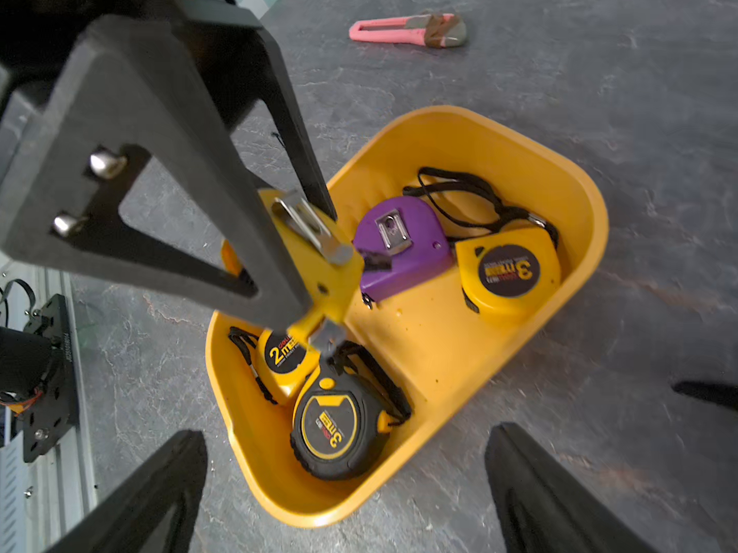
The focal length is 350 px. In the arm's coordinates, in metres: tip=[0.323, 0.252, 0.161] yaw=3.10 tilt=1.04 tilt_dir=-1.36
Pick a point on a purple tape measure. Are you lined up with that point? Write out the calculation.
Purple tape measure: pixel (399, 230)
Spot straight below the gripper: (443, 469)
Offset right in the image ≈ -0.008 m
Offset up in the image ≈ 0.148 m
Image right, in the arm's axes = (cos(yaw), sin(yaw)) = (cos(3.10), sin(3.10)) = (-0.999, 0.042)
Image up, in the arm's axes = (-sin(yaw), cos(yaw)) = (-0.042, -0.999)
Move = offset right × image right + offset up × image up = -0.008 × (-0.999, 0.042) + 0.148 × (-0.042, -0.999) = (0.002, -0.148) m
Target = tip + move = (0.323, 0.252) + (0.002, -0.148) = (0.325, 0.104) m
Length of the move = √(0.002² + (-0.148)²) = 0.148 m
Lined up (within 0.02 m)? 0.148 ≥ 0.02, so no
